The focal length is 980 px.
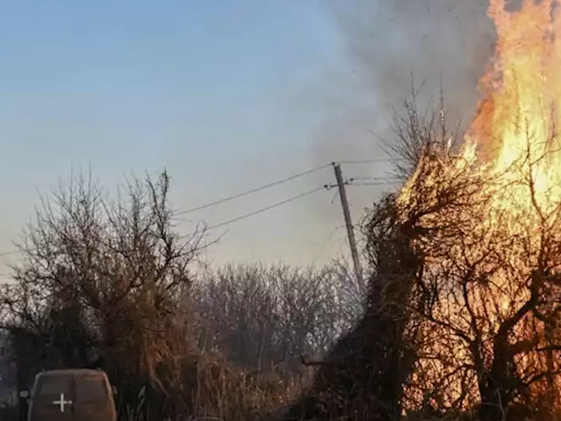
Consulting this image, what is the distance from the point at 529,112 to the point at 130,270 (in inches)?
510

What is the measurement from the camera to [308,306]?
47.9 meters

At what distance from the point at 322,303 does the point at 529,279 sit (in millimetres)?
31933

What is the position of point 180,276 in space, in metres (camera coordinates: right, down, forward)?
(-2.81, 1.86, 27.73)

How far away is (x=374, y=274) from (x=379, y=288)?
0.36 m

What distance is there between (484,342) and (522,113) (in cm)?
446

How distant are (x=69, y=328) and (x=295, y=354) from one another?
12762 millimetres

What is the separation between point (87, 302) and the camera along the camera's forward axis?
90.0 feet

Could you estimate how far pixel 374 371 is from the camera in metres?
18.3

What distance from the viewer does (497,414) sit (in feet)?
56.8

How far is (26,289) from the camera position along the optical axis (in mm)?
28638

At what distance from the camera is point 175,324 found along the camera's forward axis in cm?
2706

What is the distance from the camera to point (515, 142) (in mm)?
18607

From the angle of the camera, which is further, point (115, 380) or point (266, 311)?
point (266, 311)

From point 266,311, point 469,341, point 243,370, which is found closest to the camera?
point 469,341

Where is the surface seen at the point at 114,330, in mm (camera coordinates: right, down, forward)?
(-4486, 3233, 26749)

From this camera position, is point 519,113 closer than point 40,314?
Yes

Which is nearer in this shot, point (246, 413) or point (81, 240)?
point (246, 413)

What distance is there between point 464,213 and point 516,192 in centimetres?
104

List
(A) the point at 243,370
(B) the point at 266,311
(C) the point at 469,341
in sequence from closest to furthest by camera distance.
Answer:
(C) the point at 469,341 < (A) the point at 243,370 < (B) the point at 266,311

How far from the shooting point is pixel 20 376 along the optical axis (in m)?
29.0

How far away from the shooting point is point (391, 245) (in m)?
18.3

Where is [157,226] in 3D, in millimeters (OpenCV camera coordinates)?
(-3496, 454, 28106)
